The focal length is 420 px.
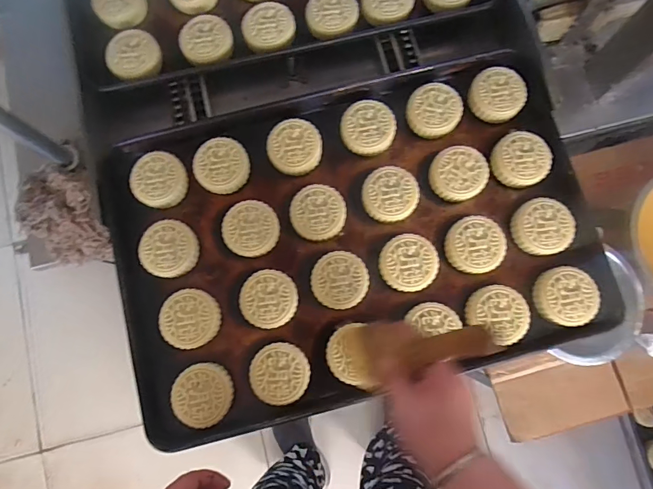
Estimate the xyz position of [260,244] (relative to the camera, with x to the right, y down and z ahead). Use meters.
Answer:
(-0.084, 0.000, 0.532)

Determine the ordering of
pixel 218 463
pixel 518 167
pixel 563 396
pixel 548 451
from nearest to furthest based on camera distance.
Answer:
pixel 518 167 < pixel 563 396 < pixel 218 463 < pixel 548 451

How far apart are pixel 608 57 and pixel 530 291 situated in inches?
13.57

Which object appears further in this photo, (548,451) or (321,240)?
(548,451)

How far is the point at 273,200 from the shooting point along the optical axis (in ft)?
1.857

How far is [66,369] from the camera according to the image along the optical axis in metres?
1.191

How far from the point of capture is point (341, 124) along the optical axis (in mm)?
564

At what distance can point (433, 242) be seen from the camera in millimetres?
549

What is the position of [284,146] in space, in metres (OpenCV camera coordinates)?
(-0.056, -0.129, 0.553)

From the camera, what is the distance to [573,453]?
4.114 ft

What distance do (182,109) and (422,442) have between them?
0.519 m

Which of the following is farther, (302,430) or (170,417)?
(302,430)

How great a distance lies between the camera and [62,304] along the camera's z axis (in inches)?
46.89

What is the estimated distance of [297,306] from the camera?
0.531 m

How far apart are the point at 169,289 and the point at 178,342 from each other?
70mm

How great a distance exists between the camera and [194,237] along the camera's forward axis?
0.541 m

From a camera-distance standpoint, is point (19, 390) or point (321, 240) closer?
point (321, 240)

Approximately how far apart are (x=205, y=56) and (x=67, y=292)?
926 mm

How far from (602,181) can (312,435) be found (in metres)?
0.924

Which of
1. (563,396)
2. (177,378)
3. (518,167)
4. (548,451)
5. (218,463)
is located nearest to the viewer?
(177,378)

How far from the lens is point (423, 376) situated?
1.276 ft

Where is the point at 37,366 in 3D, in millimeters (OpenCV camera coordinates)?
(-812, 344, 1176)

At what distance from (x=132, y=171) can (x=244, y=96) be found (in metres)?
0.199
